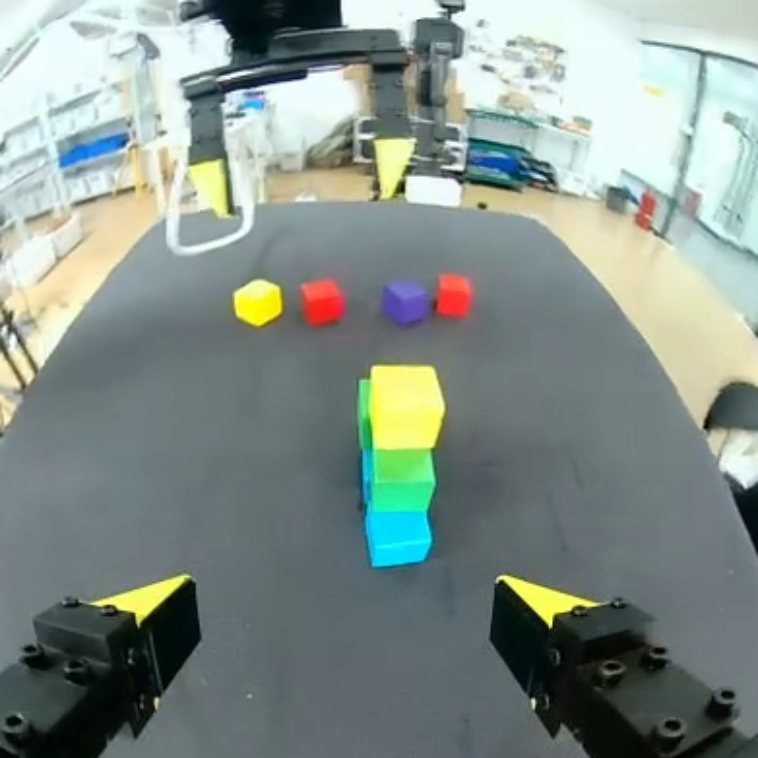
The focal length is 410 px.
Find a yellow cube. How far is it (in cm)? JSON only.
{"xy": [406, 394], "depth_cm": 19.4}
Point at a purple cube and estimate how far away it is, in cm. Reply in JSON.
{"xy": [406, 299], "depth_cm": 35.5}
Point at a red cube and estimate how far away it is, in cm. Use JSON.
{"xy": [322, 297], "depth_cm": 35.6}
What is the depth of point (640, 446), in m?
0.289
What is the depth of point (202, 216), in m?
0.571
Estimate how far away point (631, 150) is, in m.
2.822
